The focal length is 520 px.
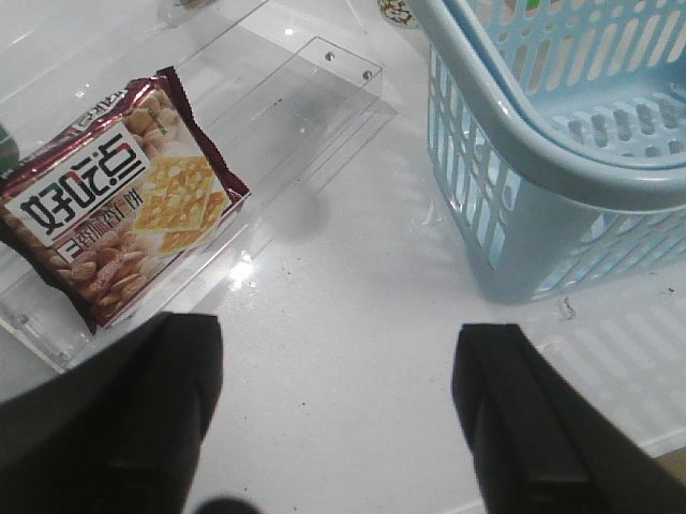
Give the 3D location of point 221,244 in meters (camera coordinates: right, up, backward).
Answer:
(-0.097, -0.009, -0.414)

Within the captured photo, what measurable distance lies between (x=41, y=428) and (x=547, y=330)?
35.2cm

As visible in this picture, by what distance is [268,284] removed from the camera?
0.395 metres

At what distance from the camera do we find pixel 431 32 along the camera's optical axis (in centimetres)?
27.5

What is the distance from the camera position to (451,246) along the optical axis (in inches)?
16.03

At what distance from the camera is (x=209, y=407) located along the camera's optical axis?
10.6cm

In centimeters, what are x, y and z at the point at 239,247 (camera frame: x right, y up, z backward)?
(-8.2, -1.2, -41.3)

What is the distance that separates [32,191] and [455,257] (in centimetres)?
28.3

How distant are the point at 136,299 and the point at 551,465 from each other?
1.129 feet

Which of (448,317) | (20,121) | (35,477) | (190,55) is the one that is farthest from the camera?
(190,55)

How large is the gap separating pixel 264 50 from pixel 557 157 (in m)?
0.400

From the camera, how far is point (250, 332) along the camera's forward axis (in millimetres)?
375

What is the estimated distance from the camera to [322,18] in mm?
564

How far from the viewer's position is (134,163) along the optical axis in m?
0.332

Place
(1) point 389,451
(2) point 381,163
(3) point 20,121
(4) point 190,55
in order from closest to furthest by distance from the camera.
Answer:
(1) point 389,451
(2) point 381,163
(3) point 20,121
(4) point 190,55

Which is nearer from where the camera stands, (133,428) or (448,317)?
(133,428)

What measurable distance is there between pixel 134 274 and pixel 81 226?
5.4cm

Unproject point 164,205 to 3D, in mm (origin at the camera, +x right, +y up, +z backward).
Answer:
(-122, 19, -359)

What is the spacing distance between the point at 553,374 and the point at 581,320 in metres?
0.310

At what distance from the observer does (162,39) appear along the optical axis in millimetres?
550

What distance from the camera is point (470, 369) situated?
0.331 feet

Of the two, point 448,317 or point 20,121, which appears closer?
point 448,317
